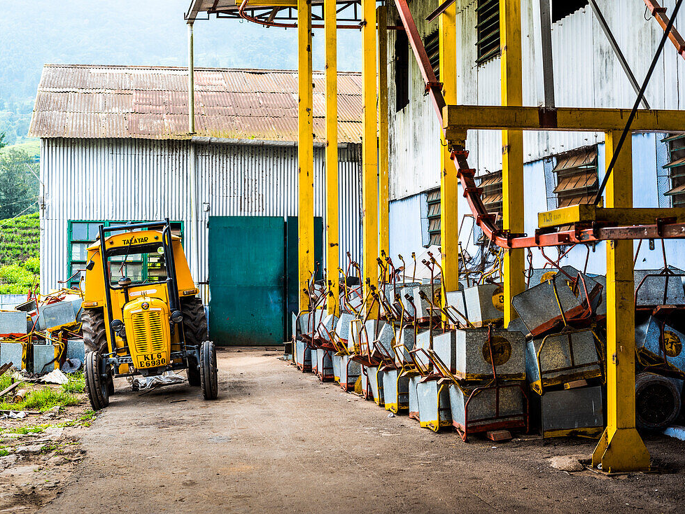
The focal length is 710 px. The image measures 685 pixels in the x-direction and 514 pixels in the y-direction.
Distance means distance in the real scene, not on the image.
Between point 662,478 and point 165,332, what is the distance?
6756 millimetres

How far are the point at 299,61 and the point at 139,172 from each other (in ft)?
24.7

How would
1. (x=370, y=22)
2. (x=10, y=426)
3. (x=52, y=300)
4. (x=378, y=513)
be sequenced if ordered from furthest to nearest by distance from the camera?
(x=52, y=300) > (x=370, y=22) > (x=10, y=426) > (x=378, y=513)

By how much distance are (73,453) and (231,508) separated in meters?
2.73

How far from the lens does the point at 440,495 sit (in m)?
5.38

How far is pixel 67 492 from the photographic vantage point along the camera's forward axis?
5.69 meters

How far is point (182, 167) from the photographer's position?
21.2 meters

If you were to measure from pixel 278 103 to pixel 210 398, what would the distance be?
50.6 feet

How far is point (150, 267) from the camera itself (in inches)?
464

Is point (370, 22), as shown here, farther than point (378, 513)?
Yes

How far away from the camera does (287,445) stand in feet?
24.1

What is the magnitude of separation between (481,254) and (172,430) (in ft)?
20.7

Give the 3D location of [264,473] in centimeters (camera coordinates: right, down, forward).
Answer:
(-69, 189, 620)

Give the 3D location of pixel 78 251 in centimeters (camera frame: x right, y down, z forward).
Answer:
(-762, -17, 2036)

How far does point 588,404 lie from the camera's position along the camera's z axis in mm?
7045

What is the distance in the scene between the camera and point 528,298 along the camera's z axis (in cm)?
730

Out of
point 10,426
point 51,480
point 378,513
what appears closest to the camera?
point 378,513

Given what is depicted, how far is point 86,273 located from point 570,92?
8.05m

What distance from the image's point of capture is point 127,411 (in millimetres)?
9835

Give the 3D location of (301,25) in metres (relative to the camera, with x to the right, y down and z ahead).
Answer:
(-0.92, -5.12, 15.69)

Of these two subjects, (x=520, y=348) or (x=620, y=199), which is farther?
(x=520, y=348)

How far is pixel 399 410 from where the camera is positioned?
897cm
